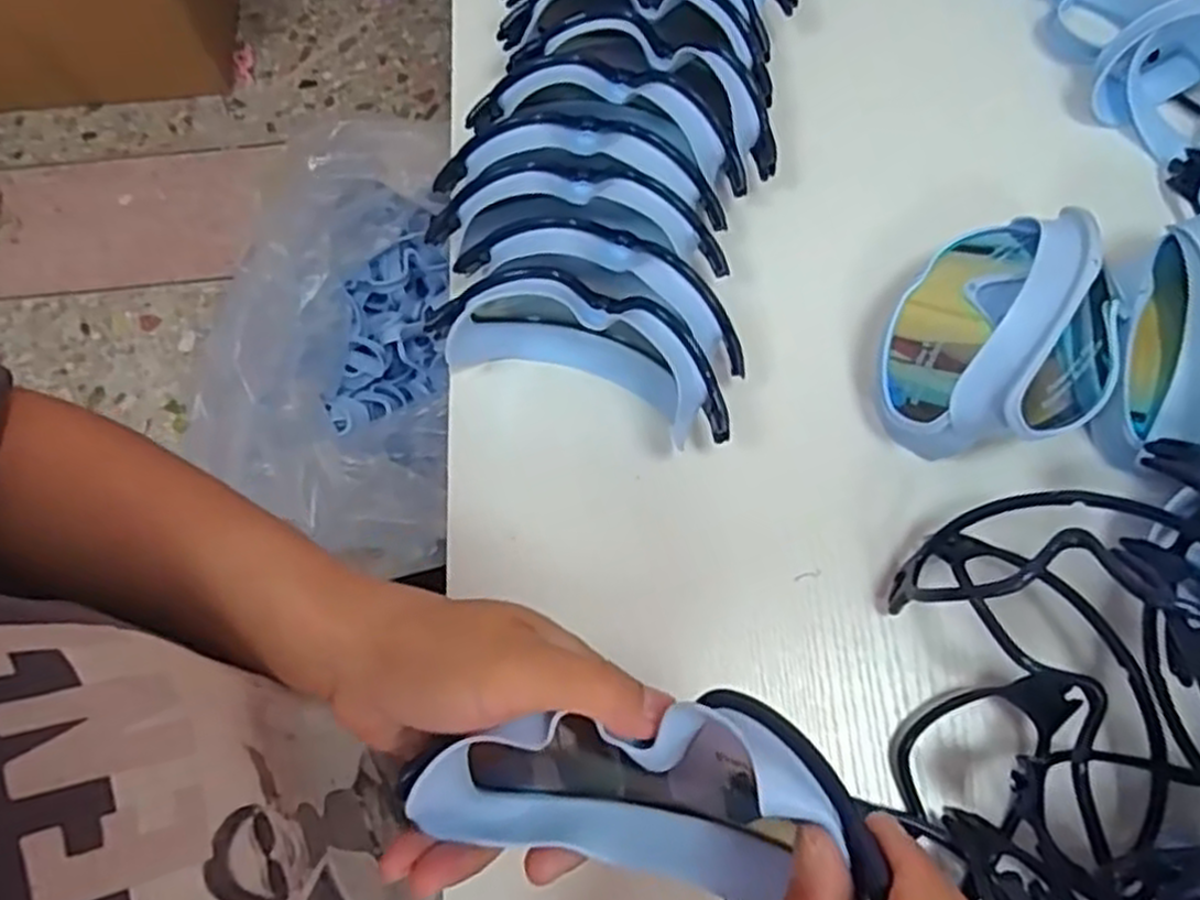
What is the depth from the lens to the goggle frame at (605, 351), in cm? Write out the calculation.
Opposite edges: (447, 316), (729, 416)
Physical size across the view ≈ 14.7 cm
Size in pixels = √((729 - 447)² + (416 - 316)²) = 299 px
Focal length ≈ 820 px
Distance = focal length · physical size / size in pixels = 820 · 14.7 / 299 = 40.3 cm
